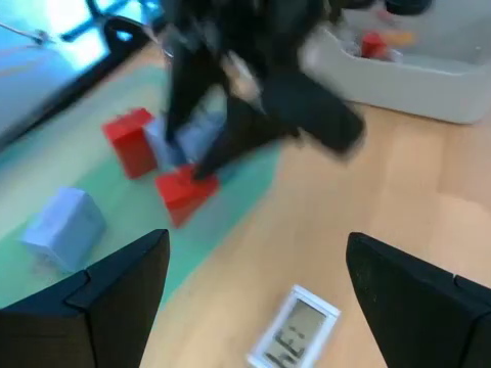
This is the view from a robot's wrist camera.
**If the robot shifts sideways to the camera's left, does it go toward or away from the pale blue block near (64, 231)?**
toward

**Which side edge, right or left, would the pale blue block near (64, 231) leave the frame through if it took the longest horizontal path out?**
right

